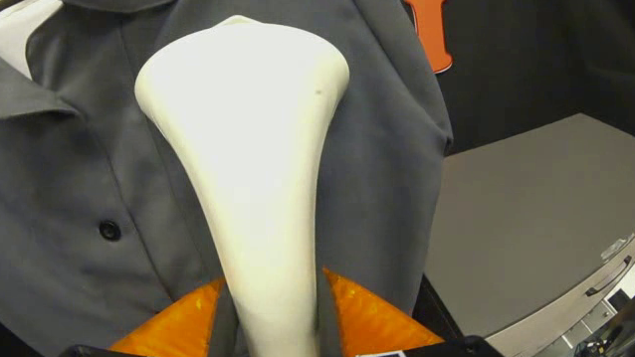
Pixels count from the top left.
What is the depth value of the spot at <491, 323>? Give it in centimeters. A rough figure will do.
roughly 24 cm
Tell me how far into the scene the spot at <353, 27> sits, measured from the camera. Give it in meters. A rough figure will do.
roughly 0.18 m
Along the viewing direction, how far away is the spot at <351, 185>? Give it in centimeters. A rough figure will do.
roughly 21 cm
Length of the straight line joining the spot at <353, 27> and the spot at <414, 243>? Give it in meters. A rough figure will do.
roughly 0.17 m
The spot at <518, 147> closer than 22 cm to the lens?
no
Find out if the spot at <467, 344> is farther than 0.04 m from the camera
yes
